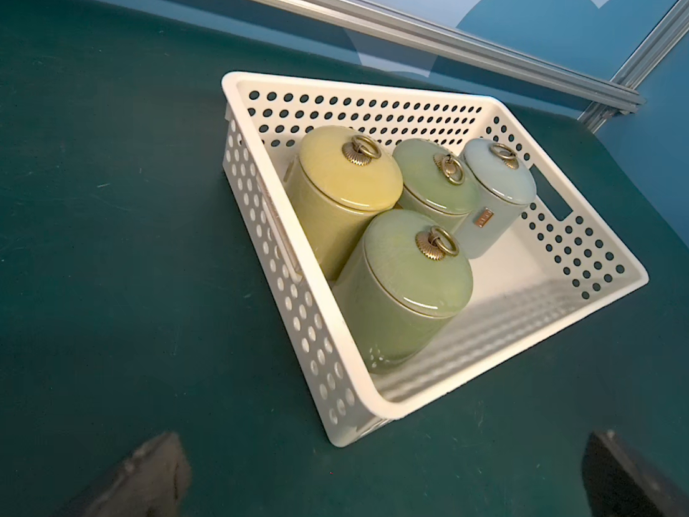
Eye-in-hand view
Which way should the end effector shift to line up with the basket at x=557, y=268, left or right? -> Right.
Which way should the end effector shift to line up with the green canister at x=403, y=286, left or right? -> Right.
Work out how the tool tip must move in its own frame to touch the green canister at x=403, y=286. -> Right 1.0 cm, then down 6.2 cm, then forward 13.2 cm.
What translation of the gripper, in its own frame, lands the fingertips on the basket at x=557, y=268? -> Right 18.7 cm, then down 18.0 cm, then forward 31.3 cm.
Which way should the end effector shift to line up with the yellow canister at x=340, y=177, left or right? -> Left.
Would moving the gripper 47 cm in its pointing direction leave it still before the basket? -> No.
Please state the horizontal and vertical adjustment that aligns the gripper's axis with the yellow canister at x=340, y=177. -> Left 2.9 cm, then down 2.3 cm.
